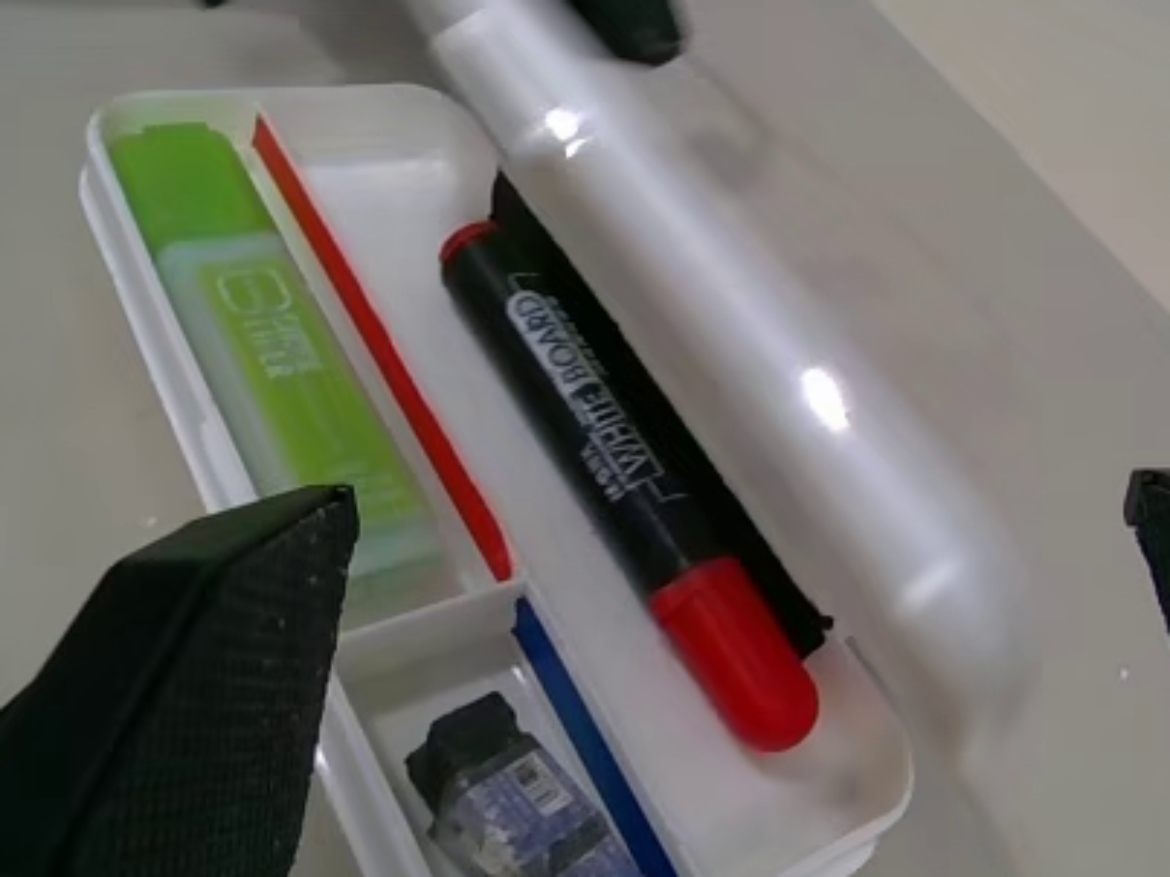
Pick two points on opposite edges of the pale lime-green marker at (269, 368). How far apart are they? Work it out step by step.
Actual size ≈ 2.7 cm
Edges: (217, 398), (331, 335)
Size in the image = sqrt((331 - 217)^2 + (398 - 335)^2) = 130 px
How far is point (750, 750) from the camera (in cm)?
22.5
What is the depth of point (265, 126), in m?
0.27
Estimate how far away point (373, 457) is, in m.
0.22
